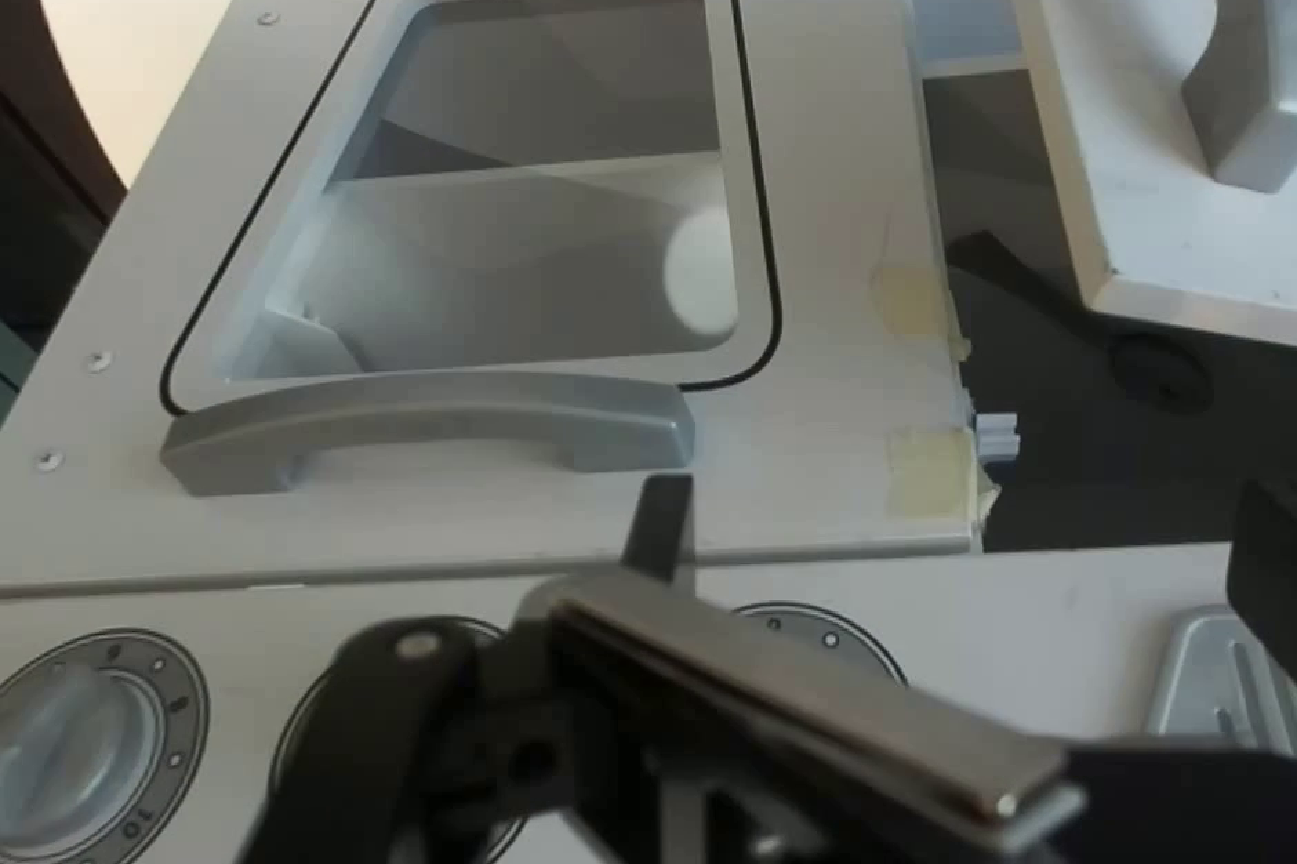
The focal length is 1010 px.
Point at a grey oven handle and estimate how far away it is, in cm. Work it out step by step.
Pixel: (428, 413)
Edge pixels: (165, 442), (688, 410)
Apparent size = √((688 - 165)² + (442 - 410)²) = 524 px
True size ≈ 12.3 cm
Depth = focal length × true size / apparent size = 1010 × 12.3 / 524 = 23.7 cm
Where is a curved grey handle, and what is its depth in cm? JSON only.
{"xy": [1270, 51], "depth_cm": 17.4}
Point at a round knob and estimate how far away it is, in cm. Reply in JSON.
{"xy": [62, 745], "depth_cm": 20.8}
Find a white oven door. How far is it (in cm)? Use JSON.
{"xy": [842, 174], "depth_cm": 29.3}
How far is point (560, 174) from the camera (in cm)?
33.0
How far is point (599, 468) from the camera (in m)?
0.240
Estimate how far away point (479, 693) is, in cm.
11.2
